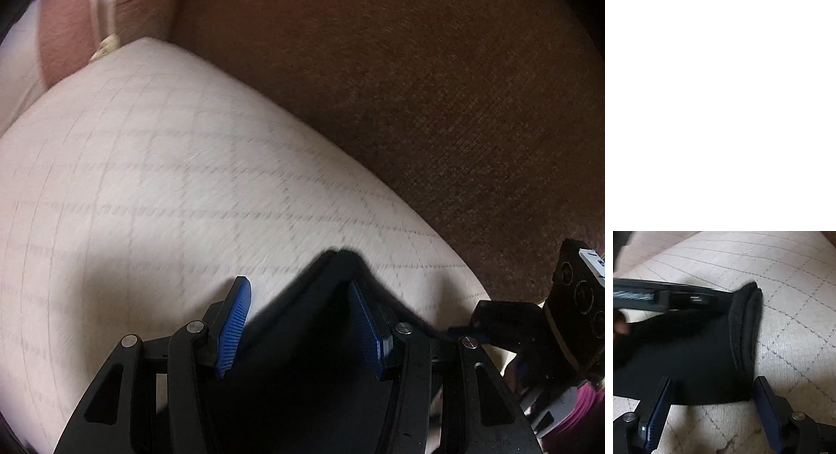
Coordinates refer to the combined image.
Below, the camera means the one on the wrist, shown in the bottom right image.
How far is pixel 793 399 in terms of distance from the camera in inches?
4.44

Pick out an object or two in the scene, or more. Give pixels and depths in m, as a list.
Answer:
- pale quilted sofa seat (812, 308): 0.149 m

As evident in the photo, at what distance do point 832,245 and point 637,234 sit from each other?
2.212 feet

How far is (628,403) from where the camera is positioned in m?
0.162

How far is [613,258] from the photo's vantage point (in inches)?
4.30

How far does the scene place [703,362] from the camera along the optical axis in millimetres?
152

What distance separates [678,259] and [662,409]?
38.8 centimetres

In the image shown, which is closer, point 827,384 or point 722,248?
point 827,384

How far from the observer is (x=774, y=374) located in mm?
130

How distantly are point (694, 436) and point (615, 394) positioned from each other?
0.110m

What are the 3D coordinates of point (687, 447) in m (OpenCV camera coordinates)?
(-0.026, 0.080, 0.119)

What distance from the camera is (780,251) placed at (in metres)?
0.229

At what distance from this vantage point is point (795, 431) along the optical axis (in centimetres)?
7.1

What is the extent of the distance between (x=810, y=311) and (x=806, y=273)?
6.2 centimetres

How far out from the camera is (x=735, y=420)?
0.393ft

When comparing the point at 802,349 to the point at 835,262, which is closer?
the point at 802,349

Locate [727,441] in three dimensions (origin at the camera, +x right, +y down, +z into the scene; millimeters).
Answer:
(3, 68, 112)
